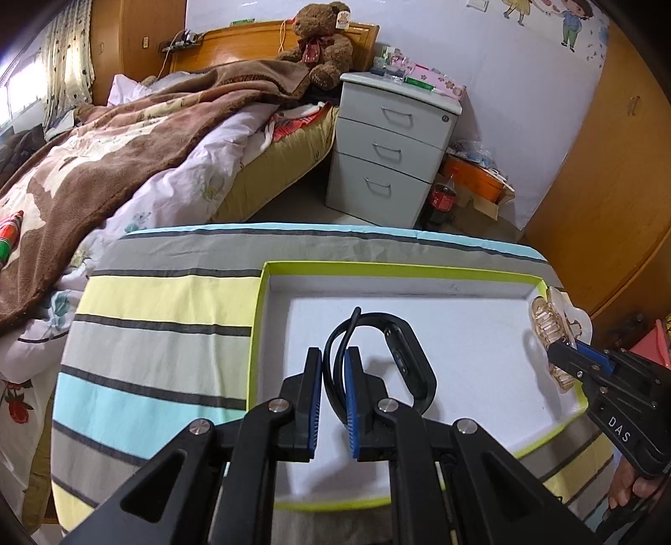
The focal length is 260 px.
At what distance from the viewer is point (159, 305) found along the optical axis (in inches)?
6.84

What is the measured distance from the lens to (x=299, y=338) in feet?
0.58

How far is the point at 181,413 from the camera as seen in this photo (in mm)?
131

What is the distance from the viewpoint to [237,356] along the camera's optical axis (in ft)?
0.53

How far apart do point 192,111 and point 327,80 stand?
1.508ft

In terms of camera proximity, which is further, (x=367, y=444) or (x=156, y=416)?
(x=156, y=416)

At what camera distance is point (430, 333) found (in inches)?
7.52

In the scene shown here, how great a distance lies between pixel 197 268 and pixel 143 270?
0.192 feet

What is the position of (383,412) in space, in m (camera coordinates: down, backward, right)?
(0.039, -0.074, 0.017)

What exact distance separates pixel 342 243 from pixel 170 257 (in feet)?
0.53

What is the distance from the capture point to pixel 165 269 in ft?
0.64

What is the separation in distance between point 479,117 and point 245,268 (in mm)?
1270

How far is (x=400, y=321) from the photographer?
0.434ft

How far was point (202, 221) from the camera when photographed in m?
0.42

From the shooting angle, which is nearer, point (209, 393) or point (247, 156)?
point (209, 393)

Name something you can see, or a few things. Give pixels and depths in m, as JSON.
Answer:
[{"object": "black wristband", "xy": [403, 356], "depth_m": 0.131}, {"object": "striped table", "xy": [159, 319], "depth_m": 0.167}, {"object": "tray", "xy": [420, 268], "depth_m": 0.190}]

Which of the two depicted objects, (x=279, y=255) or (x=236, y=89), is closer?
(x=279, y=255)

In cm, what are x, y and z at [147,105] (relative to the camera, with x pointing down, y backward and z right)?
(-75.5, -64.7, -75.8)
